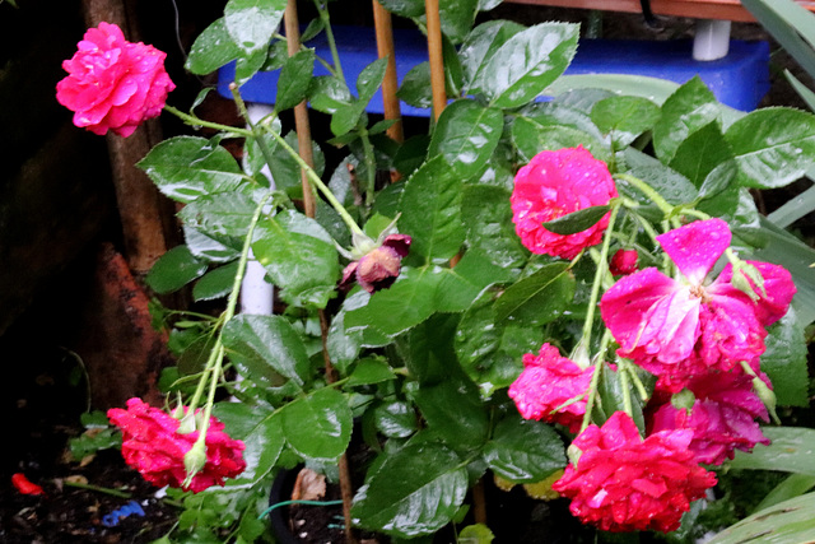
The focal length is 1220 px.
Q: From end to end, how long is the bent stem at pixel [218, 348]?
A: 173 mm
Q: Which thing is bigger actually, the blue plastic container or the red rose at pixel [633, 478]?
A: the blue plastic container
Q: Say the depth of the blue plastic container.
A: 1178 mm
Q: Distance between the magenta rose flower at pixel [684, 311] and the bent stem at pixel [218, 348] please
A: 277 mm
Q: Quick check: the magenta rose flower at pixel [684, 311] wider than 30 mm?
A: yep
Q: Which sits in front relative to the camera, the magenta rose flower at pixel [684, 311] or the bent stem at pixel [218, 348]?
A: the magenta rose flower
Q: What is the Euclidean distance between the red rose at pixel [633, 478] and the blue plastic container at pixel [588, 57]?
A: 672 mm
